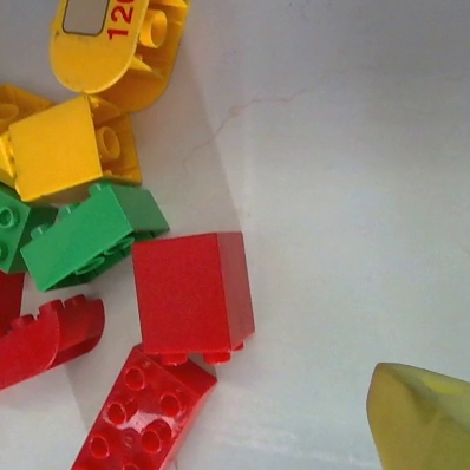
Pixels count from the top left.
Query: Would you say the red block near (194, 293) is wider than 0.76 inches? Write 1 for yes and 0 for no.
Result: 1
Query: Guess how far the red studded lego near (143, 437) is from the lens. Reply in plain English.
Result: In this image, the depth of the red studded lego near (143, 437) is roughly 6.6 inches.
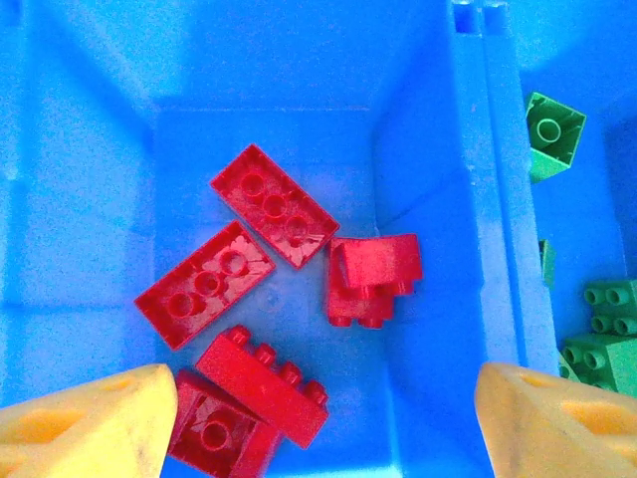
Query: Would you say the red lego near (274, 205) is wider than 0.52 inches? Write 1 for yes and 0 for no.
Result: 1
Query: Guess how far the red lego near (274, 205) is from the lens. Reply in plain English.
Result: In this image, the depth of the red lego near (274, 205) is roughly 8.1 inches.
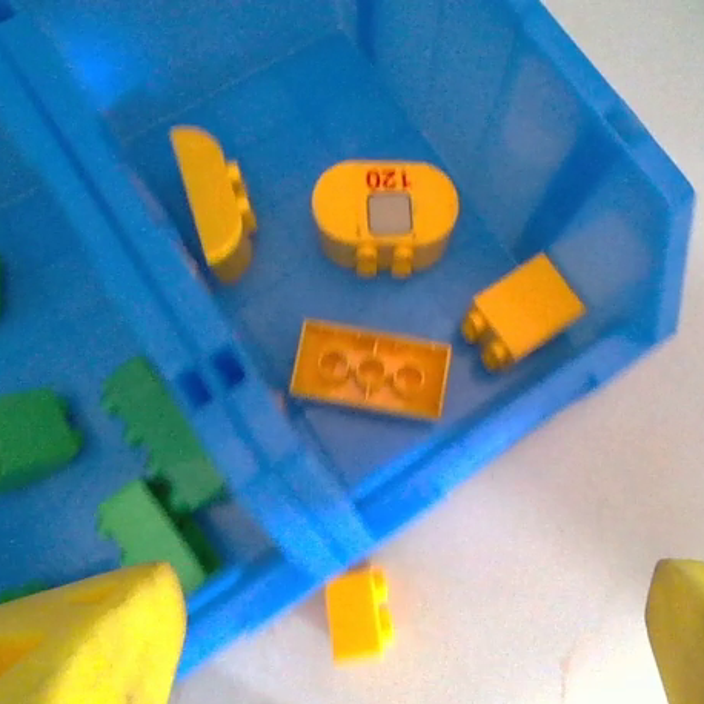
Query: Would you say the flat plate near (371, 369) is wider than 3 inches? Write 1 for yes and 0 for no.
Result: 0
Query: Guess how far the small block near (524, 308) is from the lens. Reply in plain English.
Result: In this image, the depth of the small block near (524, 308) is roughly 10.0 inches.
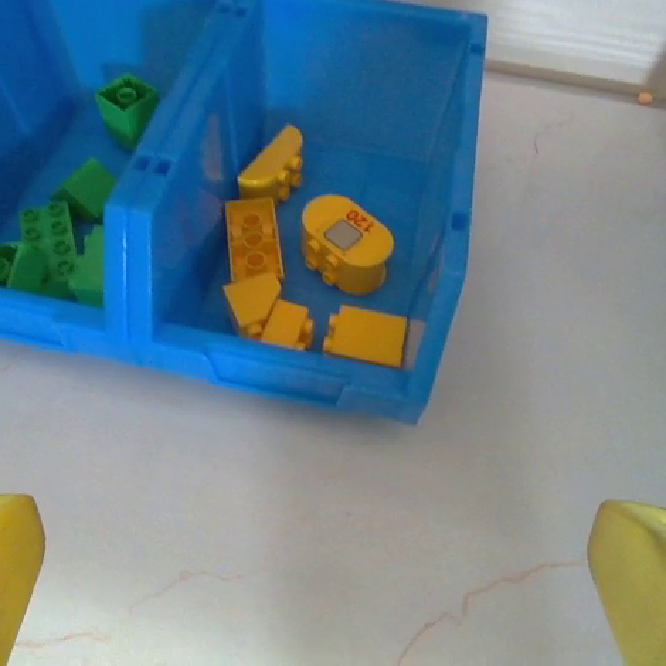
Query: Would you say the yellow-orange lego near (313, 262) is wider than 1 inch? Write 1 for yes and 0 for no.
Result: 1
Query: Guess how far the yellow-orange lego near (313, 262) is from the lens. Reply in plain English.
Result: In this image, the depth of the yellow-orange lego near (313, 262) is roughly 14.0 inches.
